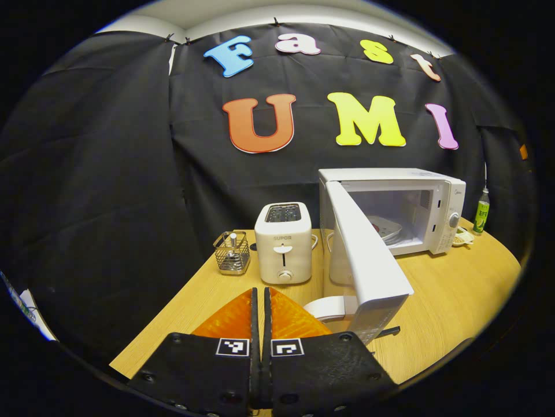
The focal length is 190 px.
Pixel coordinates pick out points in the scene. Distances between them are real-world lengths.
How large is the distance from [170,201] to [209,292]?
463 millimetres

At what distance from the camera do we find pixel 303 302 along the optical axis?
12.59 inches

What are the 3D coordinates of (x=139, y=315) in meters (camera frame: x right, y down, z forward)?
(-0.560, 0.505, 0.473)

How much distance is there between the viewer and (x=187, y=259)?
2.307ft

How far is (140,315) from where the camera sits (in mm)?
478

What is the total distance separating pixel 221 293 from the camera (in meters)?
0.35

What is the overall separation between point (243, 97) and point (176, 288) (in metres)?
0.98

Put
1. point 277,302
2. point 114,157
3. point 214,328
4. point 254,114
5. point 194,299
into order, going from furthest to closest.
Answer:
1. point 254,114
2. point 114,157
3. point 194,299
4. point 277,302
5. point 214,328

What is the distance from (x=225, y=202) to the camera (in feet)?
2.44

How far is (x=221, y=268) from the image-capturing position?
0.42 meters

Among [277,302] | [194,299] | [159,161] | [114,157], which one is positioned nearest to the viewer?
[277,302]

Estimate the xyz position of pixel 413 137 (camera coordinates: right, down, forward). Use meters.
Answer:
(0.640, -0.373, 0.626)

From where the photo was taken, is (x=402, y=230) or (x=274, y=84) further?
(x=274, y=84)

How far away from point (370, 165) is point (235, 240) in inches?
24.64

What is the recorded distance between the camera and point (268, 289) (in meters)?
0.13

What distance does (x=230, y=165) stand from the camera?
699 mm

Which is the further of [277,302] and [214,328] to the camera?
[277,302]

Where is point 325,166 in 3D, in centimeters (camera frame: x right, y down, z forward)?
(19.0, -18.8, 70.0)

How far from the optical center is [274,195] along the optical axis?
727 millimetres

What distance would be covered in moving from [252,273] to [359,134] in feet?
2.32

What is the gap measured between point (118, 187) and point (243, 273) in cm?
53.1

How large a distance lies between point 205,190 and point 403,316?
31.49 inches

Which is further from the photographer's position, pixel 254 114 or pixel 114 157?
pixel 254 114
